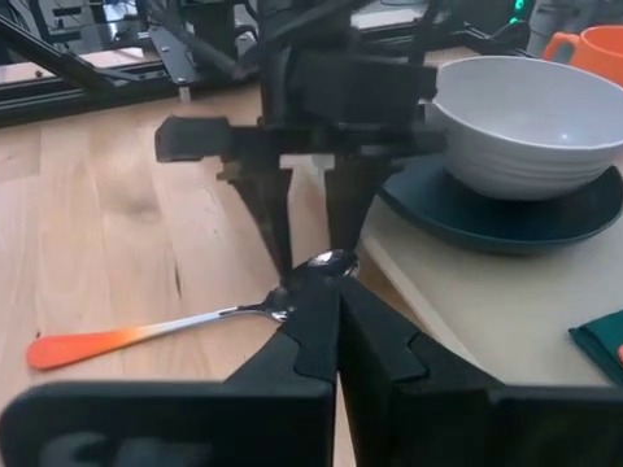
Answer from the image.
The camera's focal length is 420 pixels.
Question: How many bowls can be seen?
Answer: There is one bowl.

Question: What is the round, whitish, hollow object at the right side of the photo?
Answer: It is a bowl.

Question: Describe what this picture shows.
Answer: Black robot grippers are at work over a wooden table with a shiny metal utensil that has an orange handle, beside a pale tray holding dishes.

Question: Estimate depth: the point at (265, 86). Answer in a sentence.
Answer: Its depth is about 0.250 meters.

